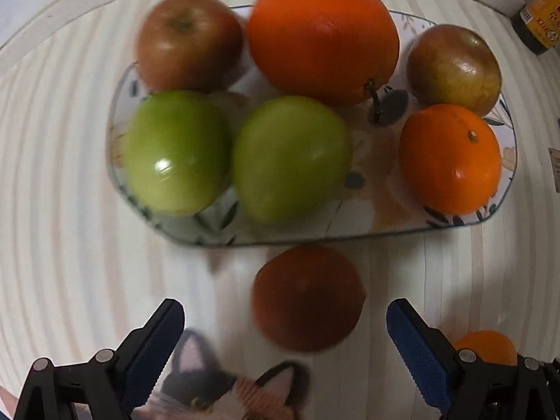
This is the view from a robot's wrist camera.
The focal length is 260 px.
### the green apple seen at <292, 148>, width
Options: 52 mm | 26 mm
52 mm

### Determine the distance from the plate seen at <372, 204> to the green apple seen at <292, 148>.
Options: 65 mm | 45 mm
65 mm

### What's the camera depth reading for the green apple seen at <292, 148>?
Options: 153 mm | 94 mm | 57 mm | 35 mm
94 mm

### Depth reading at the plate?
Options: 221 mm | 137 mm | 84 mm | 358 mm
137 mm

